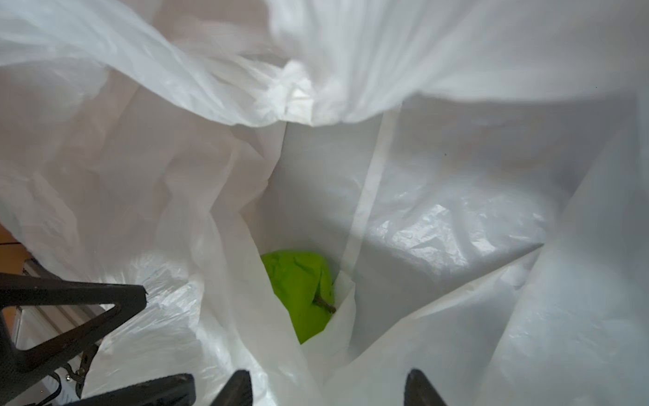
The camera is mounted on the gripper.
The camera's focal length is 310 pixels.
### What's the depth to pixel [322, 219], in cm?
26.5 centimetres

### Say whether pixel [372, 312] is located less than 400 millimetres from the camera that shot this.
yep

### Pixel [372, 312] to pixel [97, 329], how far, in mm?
178 millimetres

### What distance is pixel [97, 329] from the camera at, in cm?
17.6 centimetres

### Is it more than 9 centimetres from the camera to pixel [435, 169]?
yep

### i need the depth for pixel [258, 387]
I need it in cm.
15.4 centimetres

